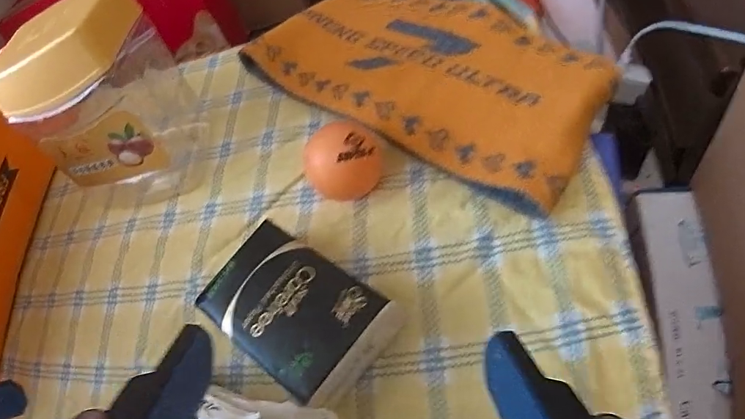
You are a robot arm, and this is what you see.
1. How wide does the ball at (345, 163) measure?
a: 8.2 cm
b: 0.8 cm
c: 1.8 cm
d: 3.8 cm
d
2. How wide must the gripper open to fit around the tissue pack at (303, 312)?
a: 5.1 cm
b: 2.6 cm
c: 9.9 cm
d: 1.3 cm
a
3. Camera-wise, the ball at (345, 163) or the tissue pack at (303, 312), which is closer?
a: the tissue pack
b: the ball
a
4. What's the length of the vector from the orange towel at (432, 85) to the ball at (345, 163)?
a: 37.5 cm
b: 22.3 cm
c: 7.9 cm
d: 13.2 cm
c
